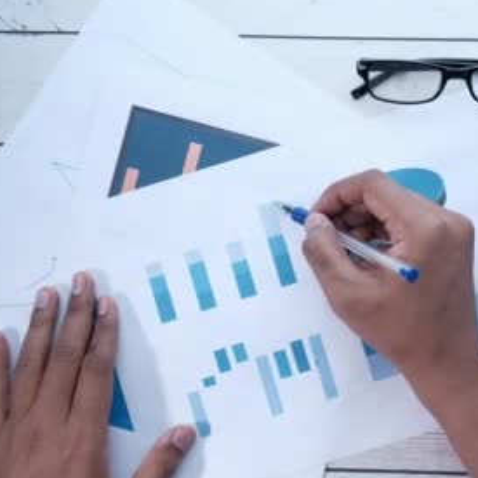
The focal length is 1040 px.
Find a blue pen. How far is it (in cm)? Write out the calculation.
Pixel: (357, 245)
Opposite edges: (273, 202), (419, 277)
Size in the image = √((419 - 273)² + (277 - 202)²) = 164 px
Physical size ≈ 10.4 cm
Depth = focal length · physical size / size in the image = 1040 · 10.4 / 164 = 66.0 cm
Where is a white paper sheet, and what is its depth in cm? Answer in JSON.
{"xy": [299, 308], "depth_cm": 72.9}
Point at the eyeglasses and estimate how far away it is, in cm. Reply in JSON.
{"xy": [468, 70], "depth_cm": 72.4}
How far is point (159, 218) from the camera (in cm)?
72.9
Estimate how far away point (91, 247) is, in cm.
73.2
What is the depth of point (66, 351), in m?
0.721
